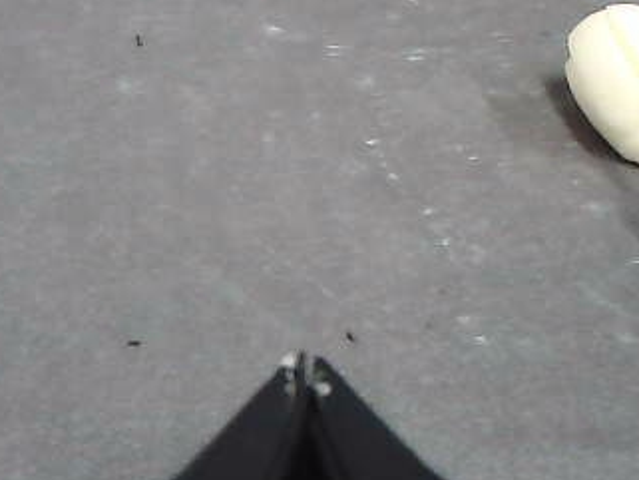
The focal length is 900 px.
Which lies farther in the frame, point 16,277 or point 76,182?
point 76,182

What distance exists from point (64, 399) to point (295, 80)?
0.24 meters

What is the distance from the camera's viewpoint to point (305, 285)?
32.9 cm

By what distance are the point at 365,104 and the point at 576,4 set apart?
196mm

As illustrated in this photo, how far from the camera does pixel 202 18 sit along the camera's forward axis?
1.717 ft

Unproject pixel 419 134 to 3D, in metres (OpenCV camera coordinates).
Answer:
(0.047, -0.050, 0.425)

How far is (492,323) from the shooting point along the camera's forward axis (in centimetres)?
31.7

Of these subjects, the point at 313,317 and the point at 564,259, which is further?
the point at 564,259

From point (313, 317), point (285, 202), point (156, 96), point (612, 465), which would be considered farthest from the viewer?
point (156, 96)

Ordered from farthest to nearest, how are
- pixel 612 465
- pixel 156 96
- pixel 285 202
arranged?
pixel 156 96 > pixel 285 202 > pixel 612 465

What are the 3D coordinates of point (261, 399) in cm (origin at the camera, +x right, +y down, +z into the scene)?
(-0.7, 2.0, 11.6)

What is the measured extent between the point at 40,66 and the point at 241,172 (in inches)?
5.75

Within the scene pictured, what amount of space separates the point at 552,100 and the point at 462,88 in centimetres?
4.5

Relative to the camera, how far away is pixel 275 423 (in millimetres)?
109

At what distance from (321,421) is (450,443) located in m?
0.17

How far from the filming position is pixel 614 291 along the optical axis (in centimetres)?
33.5

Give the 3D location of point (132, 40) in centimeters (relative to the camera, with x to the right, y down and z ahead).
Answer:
(-10.3, -11.0, 49.3)

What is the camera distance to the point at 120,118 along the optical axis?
424mm

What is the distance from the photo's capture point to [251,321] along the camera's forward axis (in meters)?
0.31

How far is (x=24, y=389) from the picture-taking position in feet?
0.93

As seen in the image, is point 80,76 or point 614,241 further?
point 80,76

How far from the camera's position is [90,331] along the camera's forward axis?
0.30 m

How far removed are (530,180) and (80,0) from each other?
29.7 cm
